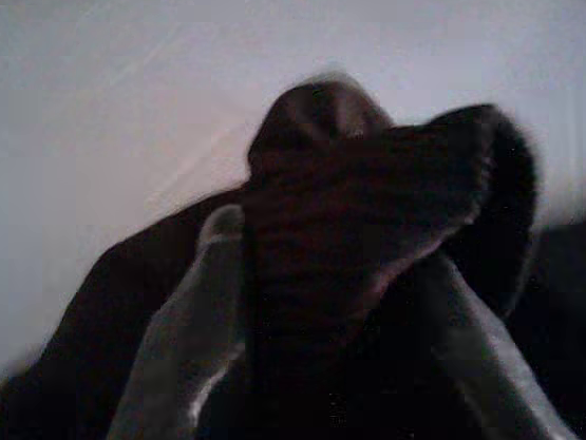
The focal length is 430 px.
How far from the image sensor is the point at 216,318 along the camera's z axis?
0.206 feet

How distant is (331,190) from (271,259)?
1.6 centimetres

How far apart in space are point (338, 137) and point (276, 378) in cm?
5.5

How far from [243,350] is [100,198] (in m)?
0.207

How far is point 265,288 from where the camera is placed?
0.247ft

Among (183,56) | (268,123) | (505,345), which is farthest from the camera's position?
(183,56)

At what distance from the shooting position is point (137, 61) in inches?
14.23

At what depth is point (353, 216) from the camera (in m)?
0.069

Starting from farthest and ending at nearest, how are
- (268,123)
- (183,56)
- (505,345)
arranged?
(183,56), (268,123), (505,345)

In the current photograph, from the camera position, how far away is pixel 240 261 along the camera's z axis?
73mm

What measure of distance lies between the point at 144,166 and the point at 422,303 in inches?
9.00

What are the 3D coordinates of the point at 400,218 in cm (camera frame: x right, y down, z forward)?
(1.6, 0.0, 6.6)

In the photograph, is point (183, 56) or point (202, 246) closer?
point (202, 246)

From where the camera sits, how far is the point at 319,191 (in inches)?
3.05

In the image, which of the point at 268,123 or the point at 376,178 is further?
the point at 268,123

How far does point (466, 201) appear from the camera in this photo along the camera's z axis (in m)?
0.064

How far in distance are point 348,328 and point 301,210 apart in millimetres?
22

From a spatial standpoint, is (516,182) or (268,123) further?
(268,123)

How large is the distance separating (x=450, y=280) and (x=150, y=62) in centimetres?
35.8

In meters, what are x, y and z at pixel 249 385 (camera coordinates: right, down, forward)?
(-0.006, 0.024, 0.064)

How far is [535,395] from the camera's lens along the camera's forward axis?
0.191ft

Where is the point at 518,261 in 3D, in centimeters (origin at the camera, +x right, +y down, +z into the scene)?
(4.0, 0.7, 7.7)

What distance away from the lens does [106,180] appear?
24.8cm
